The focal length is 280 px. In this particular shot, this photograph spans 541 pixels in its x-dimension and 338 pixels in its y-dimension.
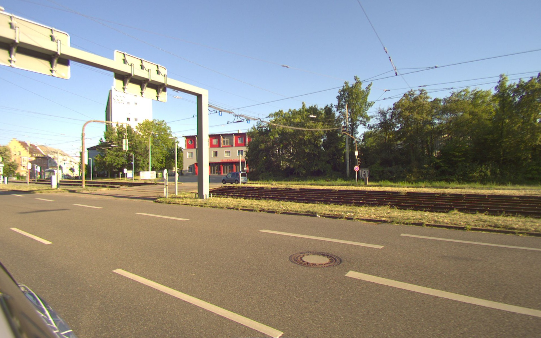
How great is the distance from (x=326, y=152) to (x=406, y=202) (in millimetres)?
29044

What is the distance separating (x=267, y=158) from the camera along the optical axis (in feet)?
156

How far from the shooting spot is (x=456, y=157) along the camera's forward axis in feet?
105

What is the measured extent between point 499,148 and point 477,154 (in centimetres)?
237

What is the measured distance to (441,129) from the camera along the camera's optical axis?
4061cm

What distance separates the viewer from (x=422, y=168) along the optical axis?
33650mm

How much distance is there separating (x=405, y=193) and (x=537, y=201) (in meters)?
6.53

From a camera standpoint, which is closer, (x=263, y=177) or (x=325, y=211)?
(x=325, y=211)

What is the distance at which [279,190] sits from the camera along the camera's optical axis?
24.1 metres

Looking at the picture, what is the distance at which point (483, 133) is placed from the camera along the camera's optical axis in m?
31.4

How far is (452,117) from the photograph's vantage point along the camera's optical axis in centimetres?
3681

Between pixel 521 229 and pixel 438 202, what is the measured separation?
6.54 m

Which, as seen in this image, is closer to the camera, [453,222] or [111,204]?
[453,222]

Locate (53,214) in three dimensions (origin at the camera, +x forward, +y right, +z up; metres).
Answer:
(9.98, -7.54, -1.62)

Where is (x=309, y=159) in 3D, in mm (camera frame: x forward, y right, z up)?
(43002, 6604, 1352)

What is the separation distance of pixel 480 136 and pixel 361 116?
48.0 feet

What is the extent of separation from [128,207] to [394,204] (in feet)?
40.0

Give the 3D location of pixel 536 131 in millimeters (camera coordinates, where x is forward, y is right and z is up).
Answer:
(26754, 25704, 3346)

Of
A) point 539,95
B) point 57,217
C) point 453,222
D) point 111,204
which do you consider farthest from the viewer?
point 539,95

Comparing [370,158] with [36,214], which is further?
[370,158]

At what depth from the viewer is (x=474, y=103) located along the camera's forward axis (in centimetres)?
3845

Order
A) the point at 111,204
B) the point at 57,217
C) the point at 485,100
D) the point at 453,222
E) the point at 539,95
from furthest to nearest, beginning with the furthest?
the point at 485,100, the point at 539,95, the point at 111,204, the point at 57,217, the point at 453,222

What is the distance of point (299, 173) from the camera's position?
46522 millimetres
